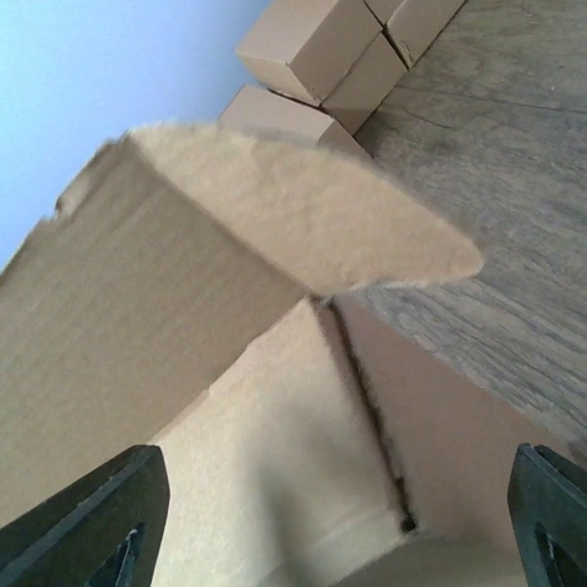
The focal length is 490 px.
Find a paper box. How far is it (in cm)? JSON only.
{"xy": [378, 69], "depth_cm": 48.6}
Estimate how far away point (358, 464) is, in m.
0.092
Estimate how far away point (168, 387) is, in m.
0.129
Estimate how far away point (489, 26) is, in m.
0.445
